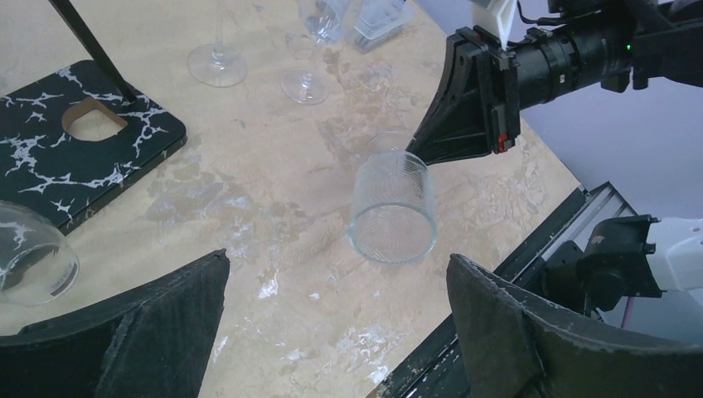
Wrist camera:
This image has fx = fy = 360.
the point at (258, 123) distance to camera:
44.9 cm
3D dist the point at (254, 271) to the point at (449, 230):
25.8 cm
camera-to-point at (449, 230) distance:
47.7 cm
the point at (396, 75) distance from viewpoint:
59.1 cm
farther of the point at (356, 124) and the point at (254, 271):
the point at (356, 124)
